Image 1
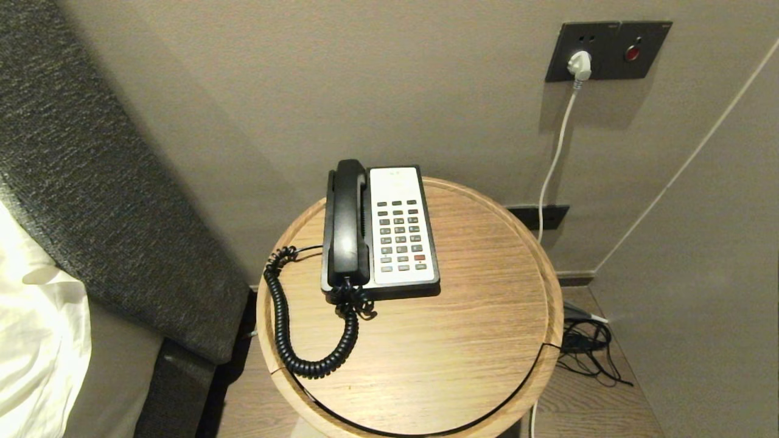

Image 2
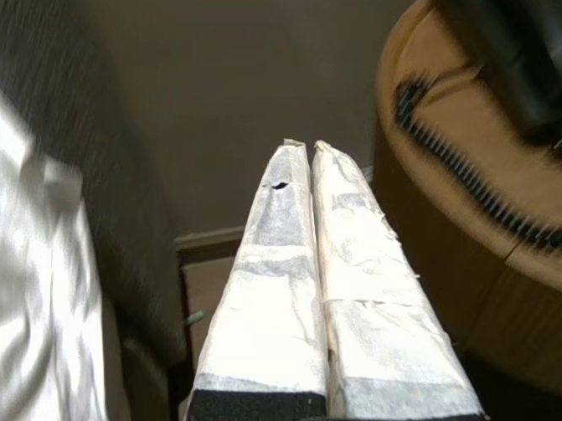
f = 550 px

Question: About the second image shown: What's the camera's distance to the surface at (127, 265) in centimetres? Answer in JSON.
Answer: {"answer_cm": 57.8}

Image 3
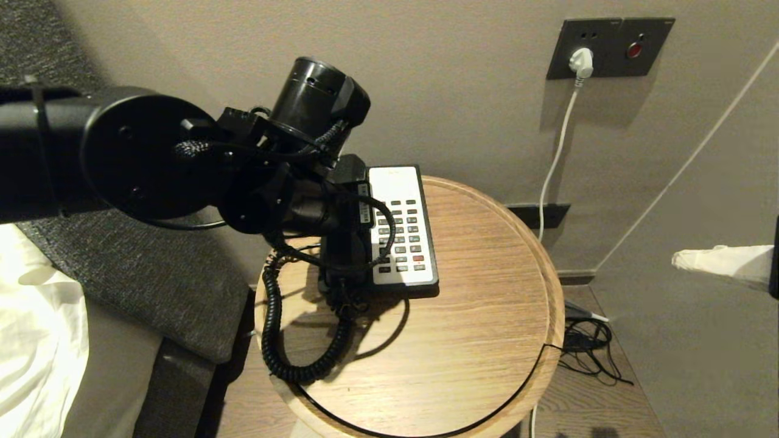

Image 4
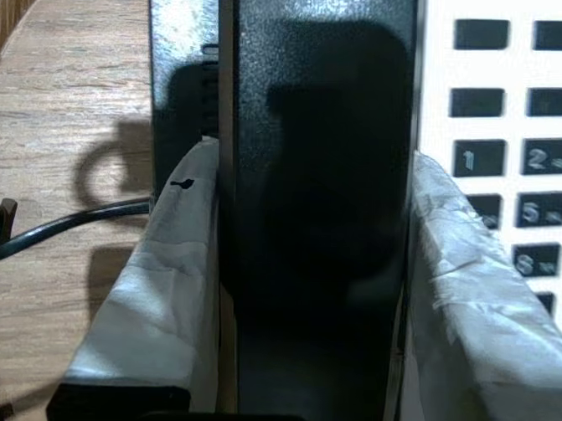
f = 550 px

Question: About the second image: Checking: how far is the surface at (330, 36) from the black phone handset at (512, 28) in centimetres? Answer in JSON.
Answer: {"answer_cm": 30.0}

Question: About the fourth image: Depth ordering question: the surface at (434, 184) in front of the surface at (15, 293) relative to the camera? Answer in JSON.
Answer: {"answer": true}

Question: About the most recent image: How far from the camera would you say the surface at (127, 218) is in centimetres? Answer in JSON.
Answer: {"answer_cm": 17.7}

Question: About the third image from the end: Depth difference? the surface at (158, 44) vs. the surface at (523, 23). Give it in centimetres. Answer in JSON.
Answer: {"answer_cm": 23.9}

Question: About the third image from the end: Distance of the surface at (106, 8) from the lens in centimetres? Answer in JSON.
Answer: {"answer_cm": 59.4}

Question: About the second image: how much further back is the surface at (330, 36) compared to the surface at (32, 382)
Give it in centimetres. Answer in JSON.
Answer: {"answer_cm": 32.8}

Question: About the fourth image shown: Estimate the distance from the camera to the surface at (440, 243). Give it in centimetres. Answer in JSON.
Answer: {"answer_cm": 10.7}

